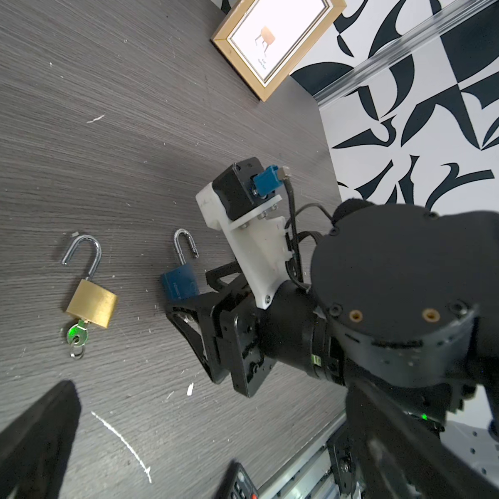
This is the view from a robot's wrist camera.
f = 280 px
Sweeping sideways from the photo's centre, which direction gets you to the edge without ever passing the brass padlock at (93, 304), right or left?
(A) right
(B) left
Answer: (A)
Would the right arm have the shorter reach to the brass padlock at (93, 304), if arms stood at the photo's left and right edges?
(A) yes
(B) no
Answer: (B)
